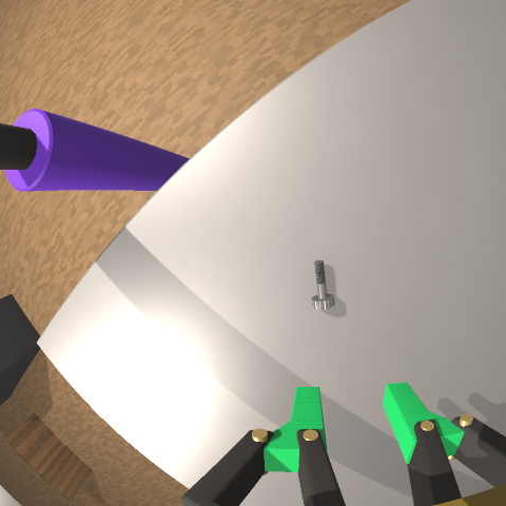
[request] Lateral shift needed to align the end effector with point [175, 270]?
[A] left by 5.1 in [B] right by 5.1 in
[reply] [A] left by 5.1 in
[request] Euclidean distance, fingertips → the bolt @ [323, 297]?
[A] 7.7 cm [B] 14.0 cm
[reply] [B] 14.0 cm
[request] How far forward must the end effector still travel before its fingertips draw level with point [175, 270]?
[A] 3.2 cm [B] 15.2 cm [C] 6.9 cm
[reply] [B] 15.2 cm
